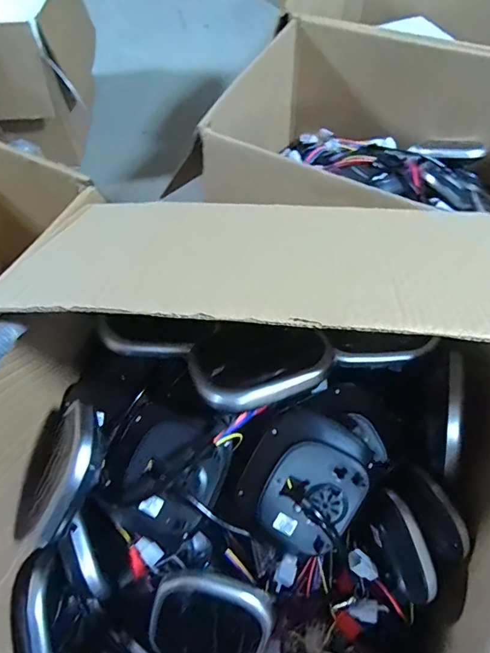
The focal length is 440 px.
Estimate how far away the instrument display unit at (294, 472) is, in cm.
45.5
